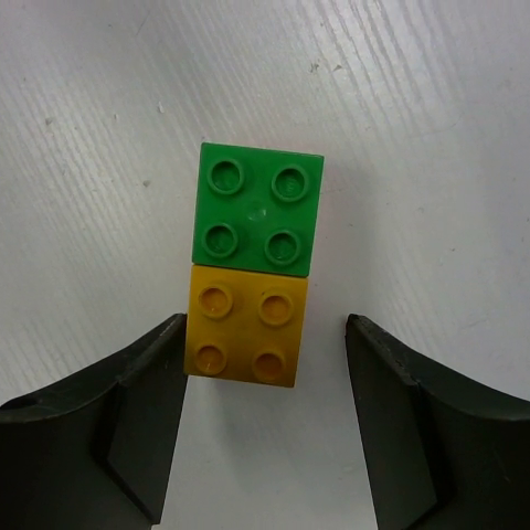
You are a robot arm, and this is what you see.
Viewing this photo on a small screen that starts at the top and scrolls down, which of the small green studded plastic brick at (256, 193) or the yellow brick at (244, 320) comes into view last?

the yellow brick

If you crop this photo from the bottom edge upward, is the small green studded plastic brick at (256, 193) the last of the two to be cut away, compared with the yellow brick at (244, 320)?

yes

